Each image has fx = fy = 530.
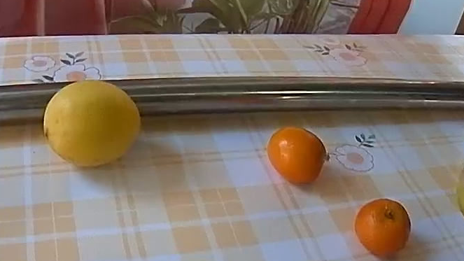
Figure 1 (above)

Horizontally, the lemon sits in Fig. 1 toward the left.
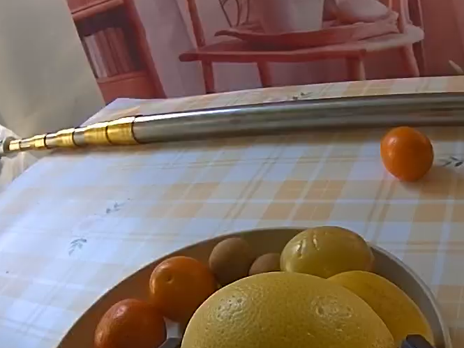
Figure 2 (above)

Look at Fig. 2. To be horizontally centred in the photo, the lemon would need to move left.
